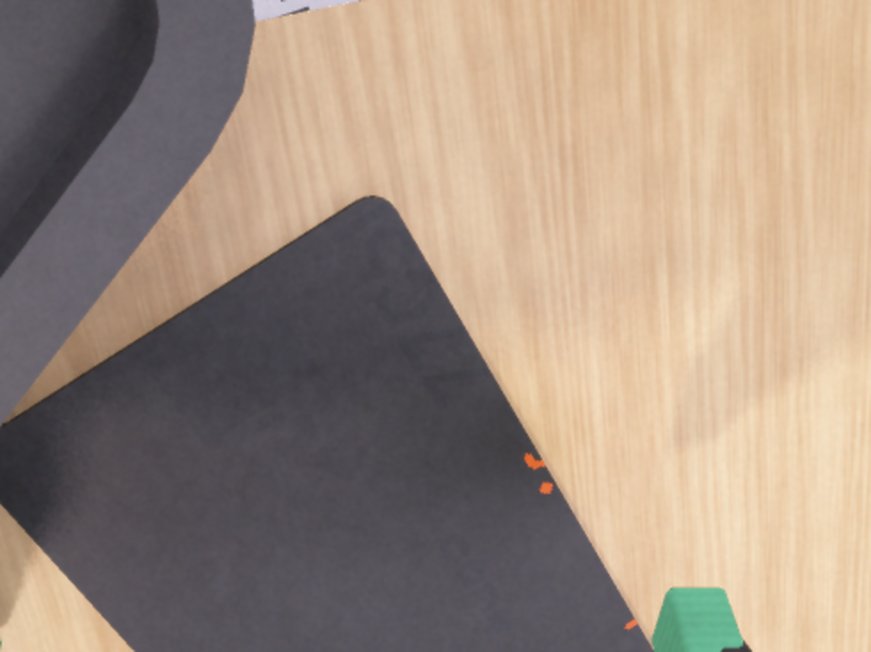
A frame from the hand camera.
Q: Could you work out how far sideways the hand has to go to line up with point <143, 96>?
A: 1.4 centimeters left
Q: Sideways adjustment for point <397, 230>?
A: 0.8 centimeters right
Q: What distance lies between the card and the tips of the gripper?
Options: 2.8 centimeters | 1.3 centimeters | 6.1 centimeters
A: 1.3 centimeters
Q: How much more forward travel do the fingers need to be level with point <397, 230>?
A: 2.3 centimeters
